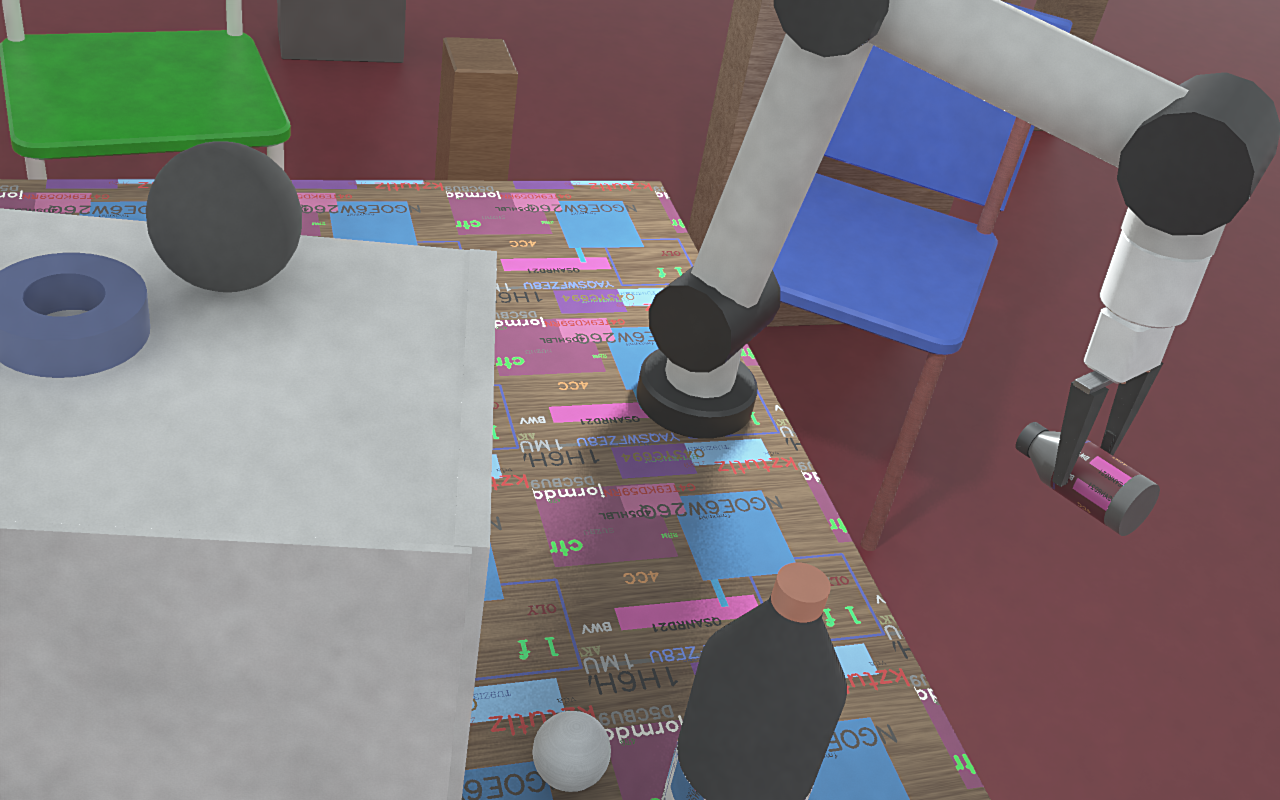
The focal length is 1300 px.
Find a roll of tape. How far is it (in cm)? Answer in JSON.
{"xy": [75, 335], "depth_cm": 52.5}
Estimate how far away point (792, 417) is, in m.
2.567
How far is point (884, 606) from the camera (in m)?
1.150
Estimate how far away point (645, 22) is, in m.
4.030
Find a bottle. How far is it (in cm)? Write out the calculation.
Location: (762, 700)
Endpoints: (696, 671), (841, 711)
Size in the image = √((841 − 696)² + (711 − 671)²) = 150 px
True size ≈ 8.6 cm
Distance from the camera = focal length × true size / size in the image = 1300 × 8.6 / 150 = 74.5 cm
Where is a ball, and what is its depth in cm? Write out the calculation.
Location: (224, 216)
Endpoints: (169, 161), (278, 271)
Size in the image = √((278 − 169)² + (271 − 161)²) = 155 px
True size ≈ 6.4 cm
Distance from the camera = focal length × true size / size in the image = 1300 × 6.4 / 155 = 53.7 cm
